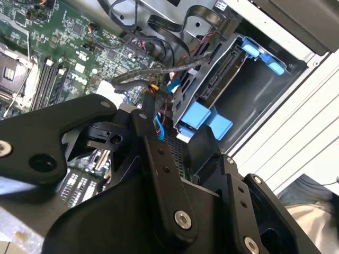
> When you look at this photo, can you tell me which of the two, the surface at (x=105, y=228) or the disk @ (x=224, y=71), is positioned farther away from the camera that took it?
disk @ (x=224, y=71)
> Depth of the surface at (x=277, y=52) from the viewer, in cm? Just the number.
18.8
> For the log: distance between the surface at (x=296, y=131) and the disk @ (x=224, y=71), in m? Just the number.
0.283
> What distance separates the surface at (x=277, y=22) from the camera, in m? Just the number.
0.165
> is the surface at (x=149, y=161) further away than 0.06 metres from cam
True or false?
true
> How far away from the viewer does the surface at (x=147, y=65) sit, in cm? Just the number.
33.0
